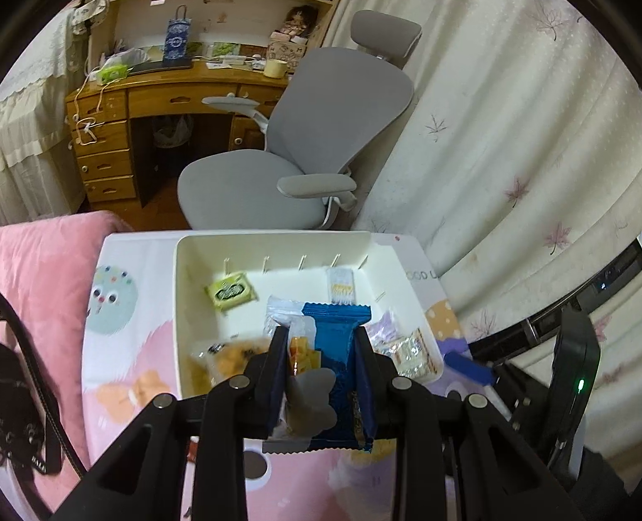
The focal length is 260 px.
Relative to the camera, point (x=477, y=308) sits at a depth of 44 centimetres.
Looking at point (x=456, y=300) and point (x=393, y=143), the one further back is point (x=393, y=143).
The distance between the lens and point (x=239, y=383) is 7 centimetres.
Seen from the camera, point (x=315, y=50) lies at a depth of 70 centimetres.
